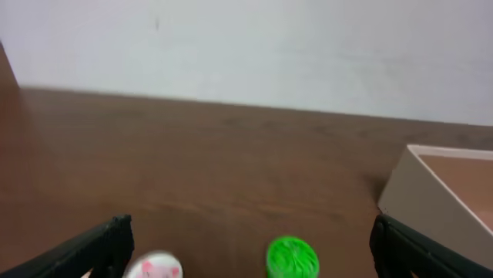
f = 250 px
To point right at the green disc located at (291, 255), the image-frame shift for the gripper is down.
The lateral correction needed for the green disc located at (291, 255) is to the right.
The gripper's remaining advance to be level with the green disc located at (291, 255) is 10.0 cm.
